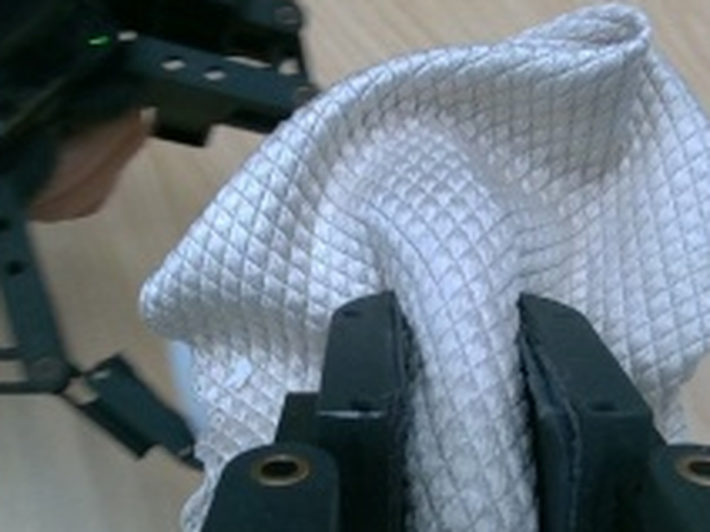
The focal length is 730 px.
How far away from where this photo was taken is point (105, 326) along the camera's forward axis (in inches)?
11.44

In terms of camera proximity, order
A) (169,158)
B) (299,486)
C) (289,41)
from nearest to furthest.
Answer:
(299,486)
(289,41)
(169,158)

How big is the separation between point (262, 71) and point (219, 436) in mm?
105

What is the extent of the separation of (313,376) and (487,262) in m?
0.04

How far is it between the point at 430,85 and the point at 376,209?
21 mm

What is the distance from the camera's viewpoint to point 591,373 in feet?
0.26

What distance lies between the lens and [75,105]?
0.18m

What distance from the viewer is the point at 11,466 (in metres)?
0.26

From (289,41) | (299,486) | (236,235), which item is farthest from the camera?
(289,41)

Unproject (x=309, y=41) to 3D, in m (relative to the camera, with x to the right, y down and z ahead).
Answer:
(-0.021, -0.109, 0.363)

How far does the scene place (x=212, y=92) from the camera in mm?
181

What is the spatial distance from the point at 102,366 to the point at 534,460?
112mm

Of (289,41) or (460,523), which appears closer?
(460,523)

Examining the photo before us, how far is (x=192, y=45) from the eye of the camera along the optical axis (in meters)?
0.19

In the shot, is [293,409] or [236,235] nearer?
[293,409]

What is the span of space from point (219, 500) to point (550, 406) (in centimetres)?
3.6

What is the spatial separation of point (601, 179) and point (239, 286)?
6.4 cm

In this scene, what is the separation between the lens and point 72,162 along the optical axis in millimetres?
185

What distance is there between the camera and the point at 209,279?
111mm

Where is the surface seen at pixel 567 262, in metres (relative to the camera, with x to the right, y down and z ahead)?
(0.035, -0.001, 0.120)

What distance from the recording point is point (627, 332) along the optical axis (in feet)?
0.36

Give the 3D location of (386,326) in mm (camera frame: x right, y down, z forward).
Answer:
(4, 8, 92)

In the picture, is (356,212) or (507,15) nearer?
(356,212)
